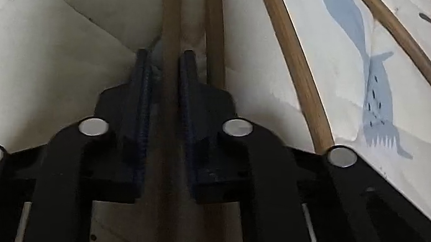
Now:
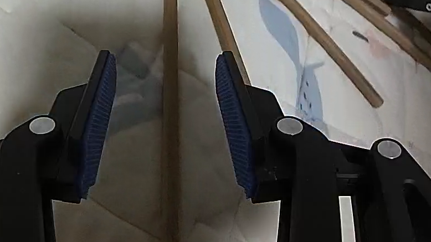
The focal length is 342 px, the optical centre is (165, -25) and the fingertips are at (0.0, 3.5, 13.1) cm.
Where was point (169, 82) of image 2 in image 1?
[215, 80]
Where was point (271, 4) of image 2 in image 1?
out of view
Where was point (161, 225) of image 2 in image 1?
out of view
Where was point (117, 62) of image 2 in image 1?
[147, 59]
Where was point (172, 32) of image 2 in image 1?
[216, 18]
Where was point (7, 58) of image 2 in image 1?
[8, 56]
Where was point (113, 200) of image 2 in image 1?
[143, 234]
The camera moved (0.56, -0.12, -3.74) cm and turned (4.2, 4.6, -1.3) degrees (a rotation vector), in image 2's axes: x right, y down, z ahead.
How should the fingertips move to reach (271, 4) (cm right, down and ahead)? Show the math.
Match in image 1: out of view, so can't triangulate
Depth ~ 20.0 cm
Right of the camera ~ 6.4 cm
Down from the camera ~ 1.8 cm
Offset = (right, down, depth) - fingertips = (6.4, 1.8, 20.0) - (0.0, 3.5, 13.1) = (6.4, -1.7, 6.9) cm
Would the fingertips close on that exact spot? no
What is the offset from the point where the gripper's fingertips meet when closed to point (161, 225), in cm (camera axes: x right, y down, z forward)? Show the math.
Match in image 1: out of view, so can't triangulate
Depth ~ 11.2 cm
Right of the camera ~ -0.2 cm
Down from the camera ~ 10.2 cm
Offset = (right, down, depth) - fingertips = (-0.2, 10.2, 11.2) - (0.0, 3.5, 13.1) = (-0.2, 6.7, -1.9) cm
Would the fingertips close on that exact spot? no
